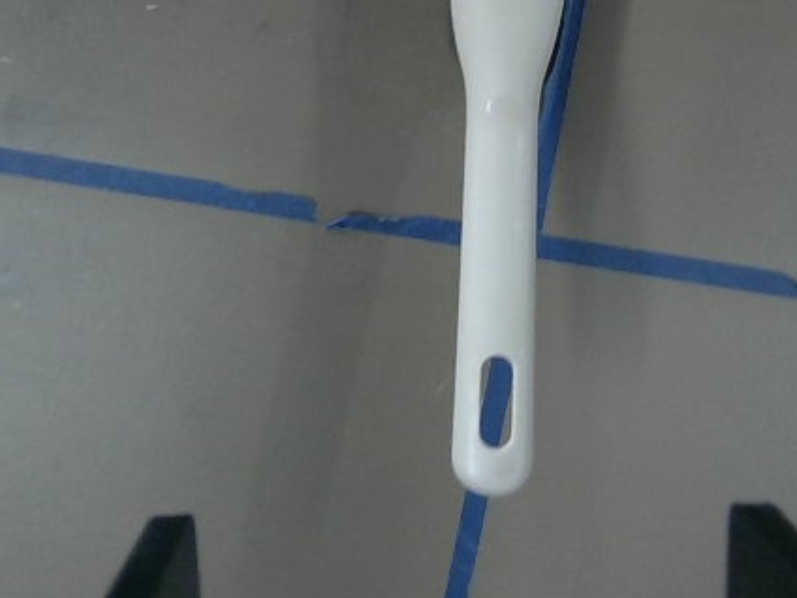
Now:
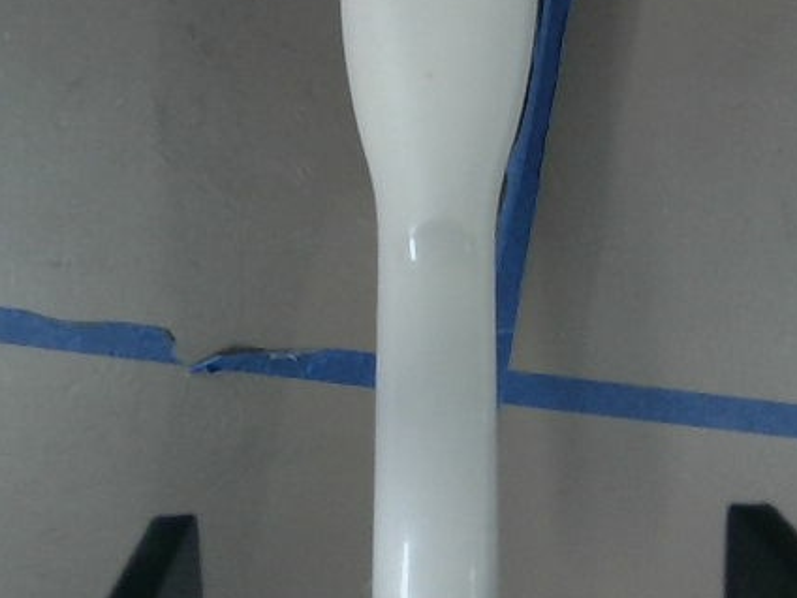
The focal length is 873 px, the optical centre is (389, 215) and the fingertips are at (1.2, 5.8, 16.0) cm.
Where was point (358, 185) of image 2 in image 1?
[443, 100]
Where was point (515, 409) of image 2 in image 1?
[546, 261]
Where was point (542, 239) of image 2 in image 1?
[566, 146]
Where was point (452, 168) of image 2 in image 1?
[514, 69]
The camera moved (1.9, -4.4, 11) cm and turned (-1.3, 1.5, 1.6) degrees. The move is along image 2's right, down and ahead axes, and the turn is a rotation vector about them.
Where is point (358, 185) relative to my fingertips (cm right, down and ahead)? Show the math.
Same point in image 1: (443, 100)
Lens distortion: small
Corrected for the turn = (443, 100) rotated by (1.3, -1.5, -1.6) degrees = (417, 79)
Shift in y = 79 - 185 = -106 px
Pixels from centre = 79 - 215 = -136 px
Depth = (focal length * move down - pixels from centre * move ahead) / shift = (873 * (-4.4) - (-136) * 11) / (-106) = (-3841.2 - (-1496)) / (-106) = -2345.2 / (-106) = 22.1 cm
Right of the camera = (x - centre x) * depth / focal length = (358 - 389) * 22.1 / 873 = -0.8 cm
Down from the camera = (y - centre y) * depth / focal length = (185 - 215) * 22.1 / 873 = -0.8 cm
Offset = (right, down, depth) - fingertips = (-0.8, -0.8, 22.1) - (1.2, 5.8, 16.0) = (-2.0, -6.6, 6.1) cm
Would closing now pinch that exact spot? no
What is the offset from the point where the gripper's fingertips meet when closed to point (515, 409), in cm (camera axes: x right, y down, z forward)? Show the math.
Same point in image 1: (546, 261)
Lens distortion: small
Corrected for the turn = (546, 261) rotated by (1.3, -1.5, -1.6) degrees = (523, 237)
Shift in y = 237 - 409 = -172 px
Pixels from centre = 237 - 215 = 22 px
Depth = (focal length * move down - pixels from centre * move ahead) / shift = (873 * (-4.4) - 22 * 11) / (-172) = (-3841.2 - 242) / (-172) = -4083.2 / (-172) = 23.7 cm
Right of the camera = (x - centre x) * depth / focal length = (515 - 389) * 23.7 / 873 = 3.4 cm
Down from the camera = (y - centre y) * depth / focal length = (409 - 215) * 23.7 / 873 = 5.3 cm
Offset = (right, down, depth) - fingertips = (3.4, 5.3, 23.7) - (1.2, 5.8, 16.0) = (2.2, -0.5, 7.7) cm
Would closing now pinch that exact spot? no
